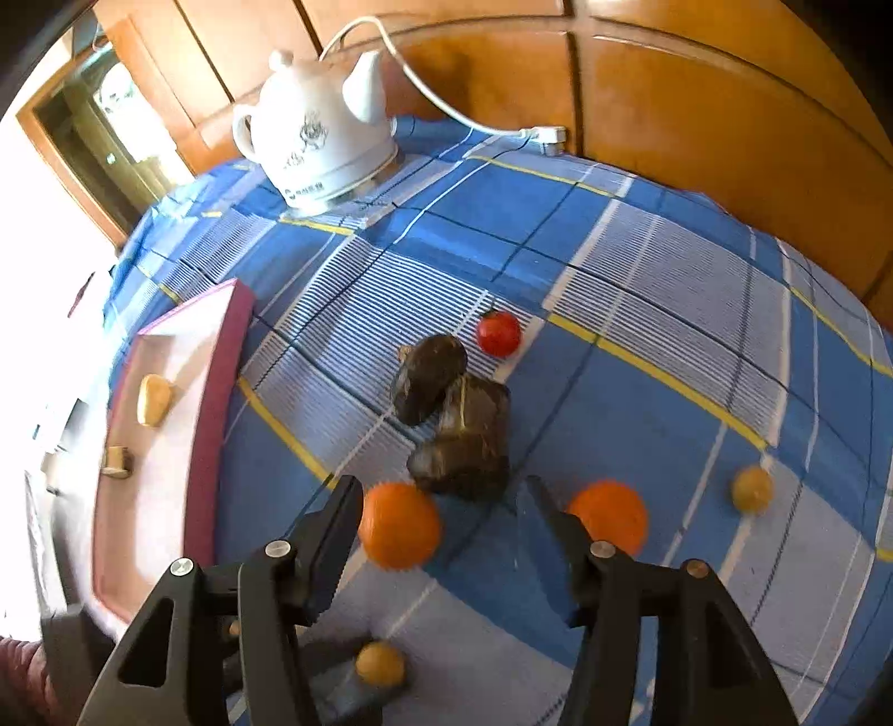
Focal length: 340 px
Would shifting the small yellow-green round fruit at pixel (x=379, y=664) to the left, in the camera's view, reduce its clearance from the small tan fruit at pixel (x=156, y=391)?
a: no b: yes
b
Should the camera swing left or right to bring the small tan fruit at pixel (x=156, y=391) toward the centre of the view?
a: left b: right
a
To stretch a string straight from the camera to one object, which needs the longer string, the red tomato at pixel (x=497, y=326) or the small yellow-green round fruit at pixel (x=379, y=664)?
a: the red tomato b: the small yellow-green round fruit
a
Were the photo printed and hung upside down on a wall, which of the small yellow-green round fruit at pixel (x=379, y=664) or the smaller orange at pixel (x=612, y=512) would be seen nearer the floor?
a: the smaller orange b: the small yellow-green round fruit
a
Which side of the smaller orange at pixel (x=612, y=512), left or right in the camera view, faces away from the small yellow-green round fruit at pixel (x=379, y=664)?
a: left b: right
b
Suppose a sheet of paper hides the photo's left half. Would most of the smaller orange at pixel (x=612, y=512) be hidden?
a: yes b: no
b
